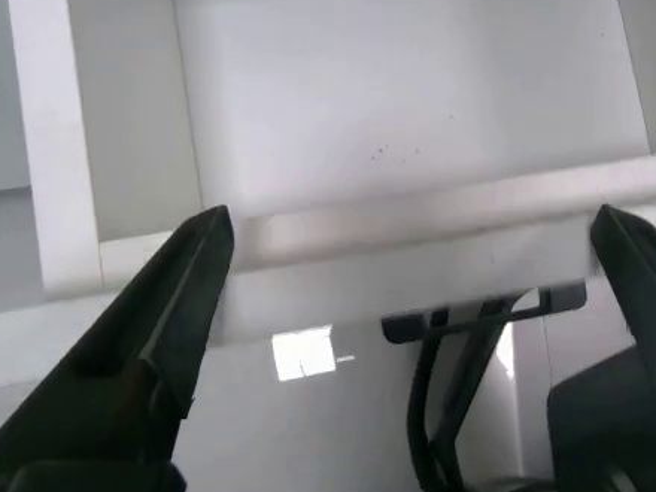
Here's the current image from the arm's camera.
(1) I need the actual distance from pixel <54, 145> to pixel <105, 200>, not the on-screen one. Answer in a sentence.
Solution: Pixel <105, 200> lies at a distance from pixel <54, 145> of about 22 mm.
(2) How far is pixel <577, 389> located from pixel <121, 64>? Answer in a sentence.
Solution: The actual distance between pixel <577, 389> and pixel <121, 64> is close to 444 mm.
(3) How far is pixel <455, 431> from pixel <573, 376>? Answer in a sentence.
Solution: The vector from pixel <455, 431> to pixel <573, 376> has a length of 124 mm.
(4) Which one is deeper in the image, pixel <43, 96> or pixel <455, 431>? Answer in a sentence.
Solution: Between pixel <455, 431> and pixel <43, 96>, the one lying at greater depth is pixel <455, 431>.
